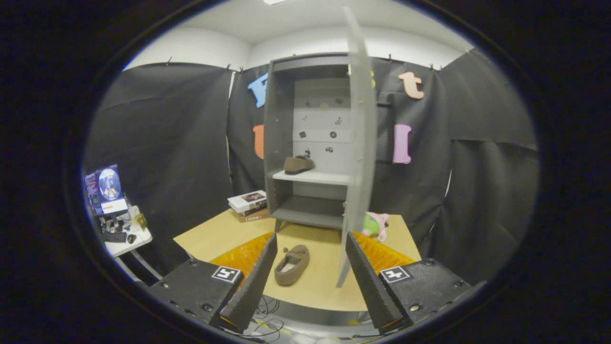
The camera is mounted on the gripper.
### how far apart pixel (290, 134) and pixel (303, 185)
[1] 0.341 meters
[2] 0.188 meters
[1] 0.341 meters

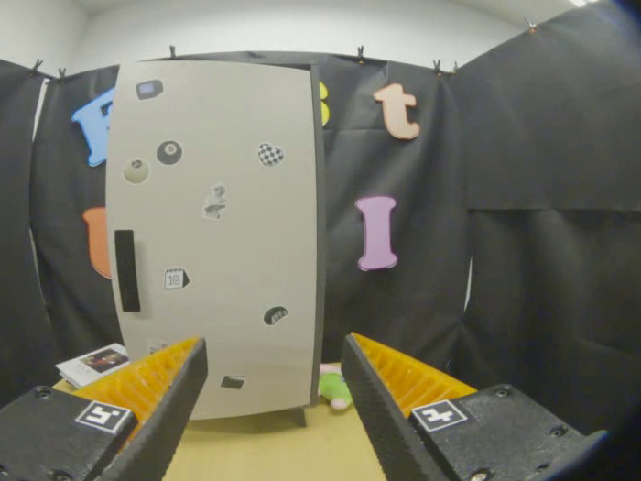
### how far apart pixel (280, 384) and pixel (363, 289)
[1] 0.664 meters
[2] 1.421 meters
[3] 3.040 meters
[1] 0.664 meters

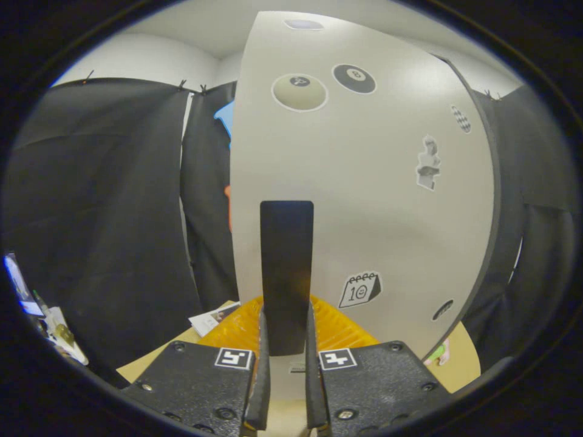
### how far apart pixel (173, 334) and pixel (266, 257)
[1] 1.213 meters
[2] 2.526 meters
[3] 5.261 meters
[1] 1.213 meters

